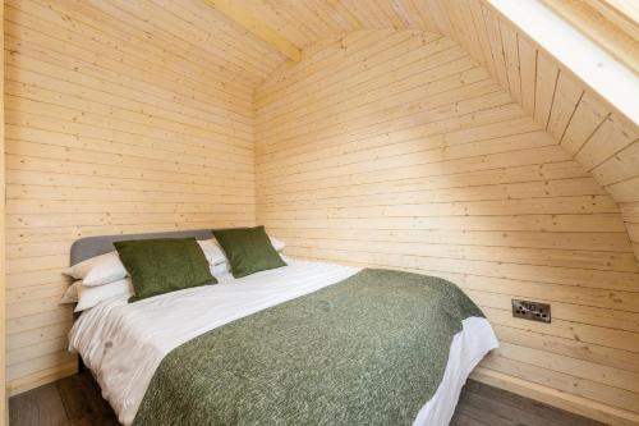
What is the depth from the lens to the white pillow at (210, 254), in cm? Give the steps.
Edge pixels: (206, 239), (219, 264)
Physical size parallel to the image plane ≈ 22.1 cm
Apparent size = sqrt((219 - 206)^2 + (264 - 239)^2) = 28 px
Focal length ≈ 280 px
Depth = focal length * physical size / apparent size = 280 * 22.1 / 28 = 221.0 cm
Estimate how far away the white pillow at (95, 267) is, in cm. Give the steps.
Edge pixels: (63, 273), (118, 255)
Physical size parallel to the image plane ≈ 35.2 cm
Apparent size = sqrt((118 - 63)^2 + (273 - 255)^2) = 58 px
Depth = focal length * physical size / apparent size = 280 * 35.2 / 58 = 169.9 cm
